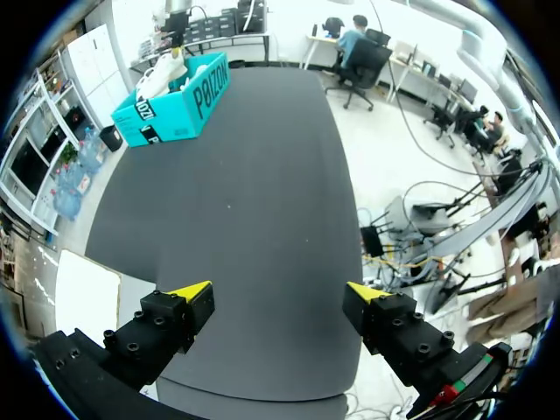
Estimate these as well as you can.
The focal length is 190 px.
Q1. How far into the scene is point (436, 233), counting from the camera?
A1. Close to 894 mm.

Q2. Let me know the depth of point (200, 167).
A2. It's about 406 mm away.

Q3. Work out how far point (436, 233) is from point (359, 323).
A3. approx 1275 mm

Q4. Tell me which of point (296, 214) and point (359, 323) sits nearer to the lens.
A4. Point (359, 323) is nearer the lens.

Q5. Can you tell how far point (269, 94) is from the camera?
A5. Around 572 mm.

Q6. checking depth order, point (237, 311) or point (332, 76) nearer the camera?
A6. Point (237, 311) is nearer.

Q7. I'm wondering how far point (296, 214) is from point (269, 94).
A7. It comes to 490 mm.

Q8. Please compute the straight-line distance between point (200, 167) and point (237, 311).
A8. Straight line: 328 mm.

